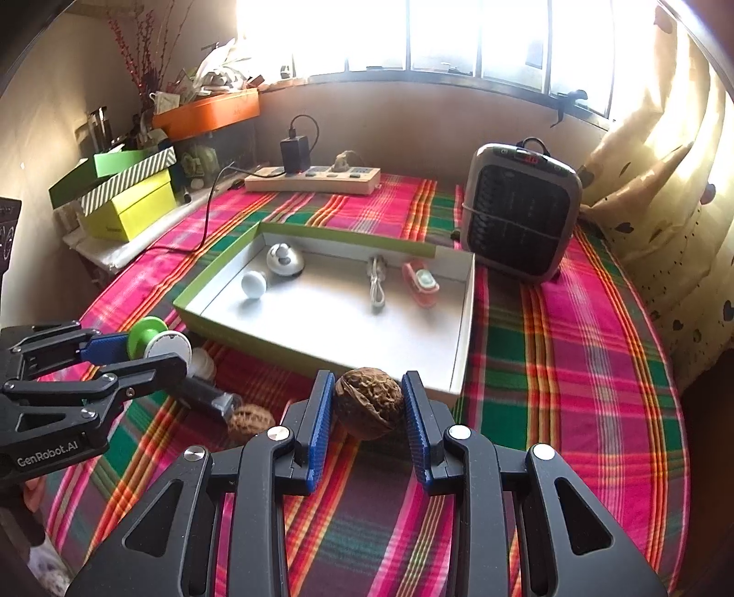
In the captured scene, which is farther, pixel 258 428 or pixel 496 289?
pixel 496 289

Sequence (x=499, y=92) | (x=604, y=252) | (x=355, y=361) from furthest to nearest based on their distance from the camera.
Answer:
(x=499, y=92)
(x=604, y=252)
(x=355, y=361)

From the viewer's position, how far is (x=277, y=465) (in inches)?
2.66

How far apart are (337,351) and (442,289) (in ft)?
0.380

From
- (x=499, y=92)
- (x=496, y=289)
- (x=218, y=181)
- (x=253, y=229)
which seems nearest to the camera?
(x=496, y=289)

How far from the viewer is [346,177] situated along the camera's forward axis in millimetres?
429

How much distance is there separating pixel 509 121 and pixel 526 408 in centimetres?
49.9

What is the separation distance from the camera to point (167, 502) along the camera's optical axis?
0.045 m

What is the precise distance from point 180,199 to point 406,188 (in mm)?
490

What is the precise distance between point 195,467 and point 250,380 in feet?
0.477

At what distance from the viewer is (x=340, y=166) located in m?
0.446

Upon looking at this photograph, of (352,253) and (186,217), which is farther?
(186,217)

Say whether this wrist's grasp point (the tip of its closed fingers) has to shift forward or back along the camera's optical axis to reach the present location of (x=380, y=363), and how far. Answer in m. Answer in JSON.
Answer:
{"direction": "forward", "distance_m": 0.077}

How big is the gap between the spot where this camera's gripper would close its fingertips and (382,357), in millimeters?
82

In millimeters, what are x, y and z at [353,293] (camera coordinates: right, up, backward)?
(-11, 13, -260)

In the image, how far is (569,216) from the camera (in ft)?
0.652

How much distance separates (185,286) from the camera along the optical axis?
0.281 m

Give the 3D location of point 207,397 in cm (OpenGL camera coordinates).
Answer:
(-10.3, -5.9, -15.8)

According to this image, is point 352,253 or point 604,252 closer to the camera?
point 352,253

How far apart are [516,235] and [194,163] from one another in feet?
2.188

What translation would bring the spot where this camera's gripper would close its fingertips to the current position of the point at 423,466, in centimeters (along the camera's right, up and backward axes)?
(1.6, -0.9, 5.9)

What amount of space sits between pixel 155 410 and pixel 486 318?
296 millimetres

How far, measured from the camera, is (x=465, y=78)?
0.373 metres

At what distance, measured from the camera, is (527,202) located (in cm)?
21.6

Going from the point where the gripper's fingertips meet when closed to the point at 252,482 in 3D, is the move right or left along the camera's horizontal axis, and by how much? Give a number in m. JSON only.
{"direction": "left", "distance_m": 0.029}

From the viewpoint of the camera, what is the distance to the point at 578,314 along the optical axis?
0.773 ft

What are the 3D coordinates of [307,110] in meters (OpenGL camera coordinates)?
(-0.133, 0.453, -0.524)
